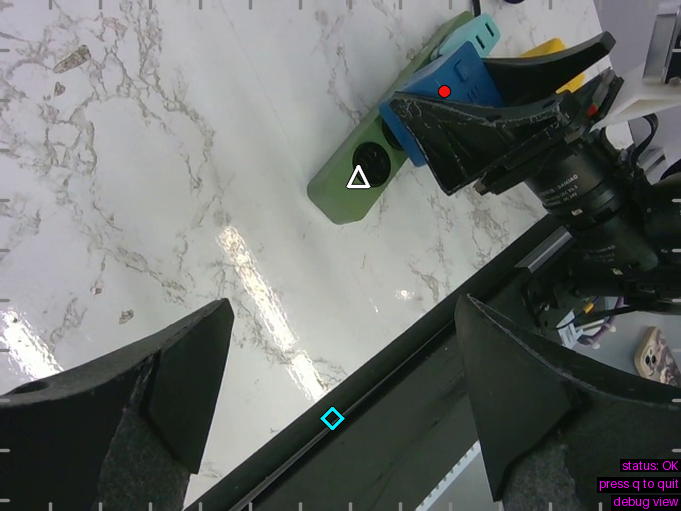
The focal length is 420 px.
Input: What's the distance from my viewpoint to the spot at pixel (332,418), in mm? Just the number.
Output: 357
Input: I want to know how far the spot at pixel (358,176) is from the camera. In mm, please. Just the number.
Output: 330
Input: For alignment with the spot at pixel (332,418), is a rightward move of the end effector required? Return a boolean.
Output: False
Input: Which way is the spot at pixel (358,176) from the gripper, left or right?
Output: right
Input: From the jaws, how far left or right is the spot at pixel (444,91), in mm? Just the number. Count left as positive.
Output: -68
